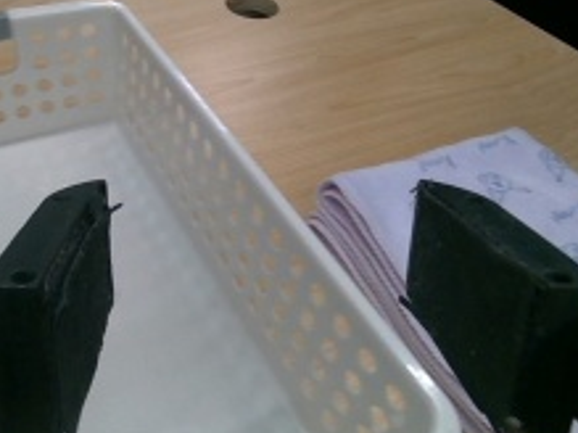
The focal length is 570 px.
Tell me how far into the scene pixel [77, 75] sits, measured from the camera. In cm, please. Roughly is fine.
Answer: 33 cm
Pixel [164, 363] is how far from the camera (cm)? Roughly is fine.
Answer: 26 cm
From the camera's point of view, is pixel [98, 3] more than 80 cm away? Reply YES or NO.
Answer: NO
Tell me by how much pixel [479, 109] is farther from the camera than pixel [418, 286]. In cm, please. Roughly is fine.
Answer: 36 cm
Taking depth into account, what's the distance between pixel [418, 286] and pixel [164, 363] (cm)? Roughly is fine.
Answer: 19 cm
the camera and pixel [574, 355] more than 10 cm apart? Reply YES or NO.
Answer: NO
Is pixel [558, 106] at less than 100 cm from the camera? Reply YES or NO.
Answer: YES
